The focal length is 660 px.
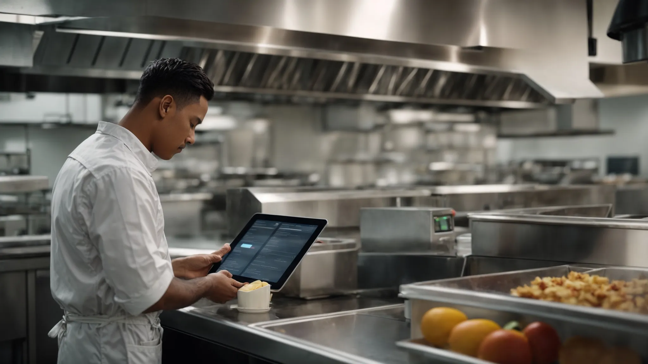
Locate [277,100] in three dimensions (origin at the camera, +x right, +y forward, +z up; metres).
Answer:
(-0.60, 8.54, 1.05)

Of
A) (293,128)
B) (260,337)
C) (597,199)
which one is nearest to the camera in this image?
(260,337)

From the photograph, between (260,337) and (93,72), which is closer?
(260,337)

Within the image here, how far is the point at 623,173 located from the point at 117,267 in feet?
37.4

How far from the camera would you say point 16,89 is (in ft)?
19.9

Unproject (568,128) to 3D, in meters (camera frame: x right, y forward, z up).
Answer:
(3.40, 9.20, 0.75)

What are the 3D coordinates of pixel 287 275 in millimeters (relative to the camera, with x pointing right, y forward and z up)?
(-121, 2209, -312)

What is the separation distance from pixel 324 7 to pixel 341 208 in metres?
1.18

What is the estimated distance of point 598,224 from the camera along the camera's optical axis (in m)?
2.49

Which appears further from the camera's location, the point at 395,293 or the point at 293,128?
the point at 293,128

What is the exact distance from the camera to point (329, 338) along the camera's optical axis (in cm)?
196

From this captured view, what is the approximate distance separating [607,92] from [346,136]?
453cm

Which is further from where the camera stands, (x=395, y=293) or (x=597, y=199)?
(x=597, y=199)

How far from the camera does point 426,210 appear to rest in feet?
10.5

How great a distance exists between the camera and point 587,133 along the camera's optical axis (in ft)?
32.2

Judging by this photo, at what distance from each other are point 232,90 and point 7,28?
2126 millimetres

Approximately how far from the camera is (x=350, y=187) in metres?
5.02

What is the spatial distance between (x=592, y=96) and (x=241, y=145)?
5.62 meters

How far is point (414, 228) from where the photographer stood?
3205 millimetres

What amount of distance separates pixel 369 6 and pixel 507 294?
2.09 meters

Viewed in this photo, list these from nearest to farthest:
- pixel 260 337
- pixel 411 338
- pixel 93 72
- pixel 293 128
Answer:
pixel 411 338, pixel 260 337, pixel 93 72, pixel 293 128

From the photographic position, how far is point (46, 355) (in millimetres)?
3297

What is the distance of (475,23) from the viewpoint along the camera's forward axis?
3.67 metres
